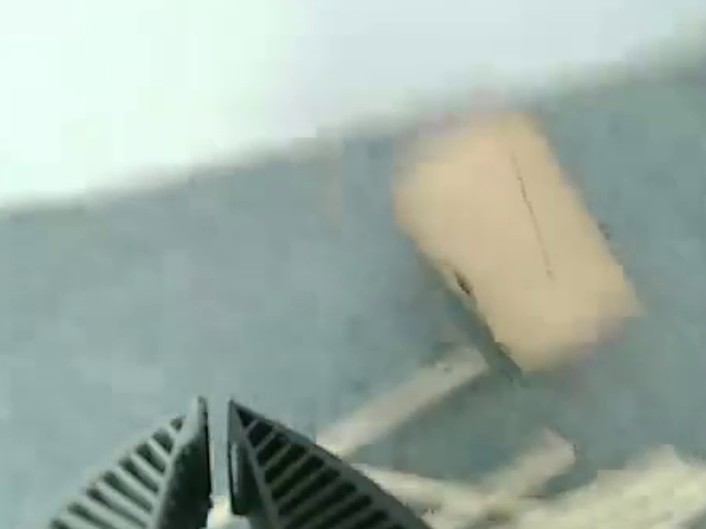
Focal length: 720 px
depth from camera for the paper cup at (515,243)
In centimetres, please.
27.8
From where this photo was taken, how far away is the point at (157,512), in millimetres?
94
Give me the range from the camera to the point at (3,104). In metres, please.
0.328
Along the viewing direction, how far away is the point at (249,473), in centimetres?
11.0
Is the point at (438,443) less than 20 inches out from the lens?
Yep.
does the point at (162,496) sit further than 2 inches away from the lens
Yep.
